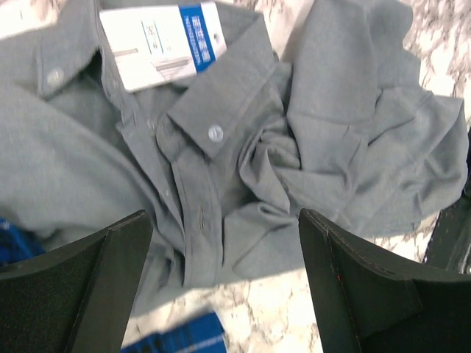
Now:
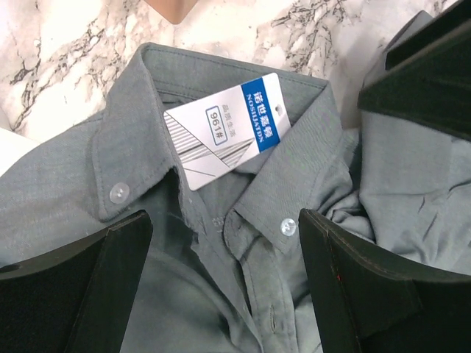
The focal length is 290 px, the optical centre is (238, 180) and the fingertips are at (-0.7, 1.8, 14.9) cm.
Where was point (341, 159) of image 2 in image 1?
[272, 85]
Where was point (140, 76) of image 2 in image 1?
out of view
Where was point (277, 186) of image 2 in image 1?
[209, 98]
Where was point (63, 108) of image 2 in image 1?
[19, 22]
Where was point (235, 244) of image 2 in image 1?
[167, 146]
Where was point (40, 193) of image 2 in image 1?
out of view
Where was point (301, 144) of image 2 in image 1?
[233, 65]
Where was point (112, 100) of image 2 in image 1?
[63, 13]
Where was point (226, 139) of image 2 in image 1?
[162, 51]
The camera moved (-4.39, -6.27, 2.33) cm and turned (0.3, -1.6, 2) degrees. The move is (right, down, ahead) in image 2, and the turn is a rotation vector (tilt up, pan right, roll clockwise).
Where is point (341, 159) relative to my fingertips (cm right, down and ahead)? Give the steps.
Same point in image 1: (272, 85)
Lens distortion: small
Without the rotation = (272, 85) rotated by (-0.3, 1.6, -2) degrees = (277, 85)
Parallax in y = 85 - 159 = -74 px
Pixels from centre = 85 - 180 = -95 px
Depth = (focal length · move down - pixels from centre · move ahead) / parallax = (290 · (-6.27) - (-95) · 2.33) / (-74) = (-1818.3 - (-221.35)) / (-74) = -1596.95 / (-74) = 21.6 cm
Right of the camera = (x - centre x) · depth / focal length = (341 - 238) · 21.6 / 290 = 7.7 cm
Down from the camera = (y - centre y) · depth / focal length = (159 - 180) · 21.6 / 290 = -1.6 cm
Offset = (right, down, depth) - fingertips = (7.7, -1.6, 21.6) - (-0.7, 1.8, 14.9) = (8.4, -3.4, 6.7) cm
If I closed now, would that point be between the fingertips? no
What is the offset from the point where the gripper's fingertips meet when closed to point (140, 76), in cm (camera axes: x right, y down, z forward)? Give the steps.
Same point in image 1: out of view, so can't triangulate
Depth ≈ 16.9 cm
Right of the camera = (x - centre x) · depth / focal length = (140 - 238) · 16.9 / 290 = -5.7 cm
Down from the camera = (y - centre y) · depth / focal length = (76 - 180) · 16.9 / 290 = -6.1 cm
Offset = (right, down, depth) - fingertips = (-5.7, -6.1, 16.9) - (-0.7, 1.8, 14.9) = (-5.0, -7.9, 2.0) cm
If I closed now, would that point be between the fingertips? no
